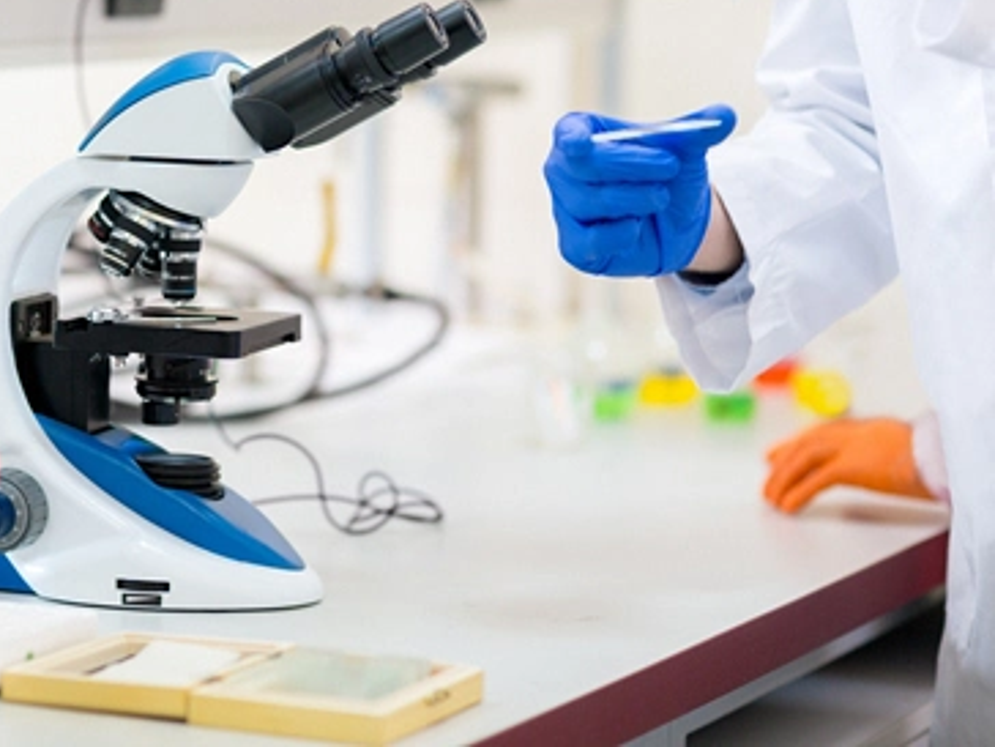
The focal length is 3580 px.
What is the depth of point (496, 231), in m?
3.685
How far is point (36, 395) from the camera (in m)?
2.206
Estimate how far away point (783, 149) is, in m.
2.368
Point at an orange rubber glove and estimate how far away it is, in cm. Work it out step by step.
Position in the image: (843, 463)
Endpoints: (769, 474), (914, 452)
Apparent span = √((914 − 769)² + (474 − 452)²) = 147 px
Real span ≈ 10.2 cm
Depth = focal length × real span ÷ apparent span = 3580 × 10.2 ÷ 147 = 248.4 cm
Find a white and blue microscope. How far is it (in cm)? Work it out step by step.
Position in the image: (154, 228)
Endpoints: (39, 595), (323, 31)
Apparent span = √((323 − 39)² + (595 − 31)²) = 631 px
Real span ≈ 38.2 cm
Depth = focal length × real span ÷ apparent span = 3580 × 38.2 ÷ 631 = 216.7 cm
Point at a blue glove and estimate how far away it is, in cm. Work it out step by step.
Position in the image: (632, 195)
Endpoints: (556, 217), (731, 129)
Apparent span = √((731 − 556)² + (217 − 129)²) = 196 px
Real span ≈ 12.2 cm
Depth = focal length × real span ÷ apparent span = 3580 × 12.2 ÷ 196 = 222.8 cm
